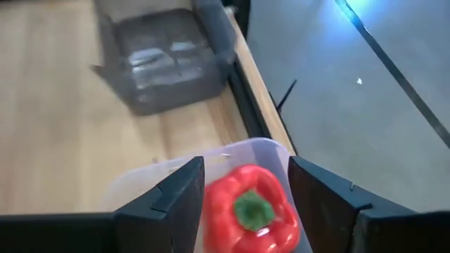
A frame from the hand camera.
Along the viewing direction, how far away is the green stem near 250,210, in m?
0.15

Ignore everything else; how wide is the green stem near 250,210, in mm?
26

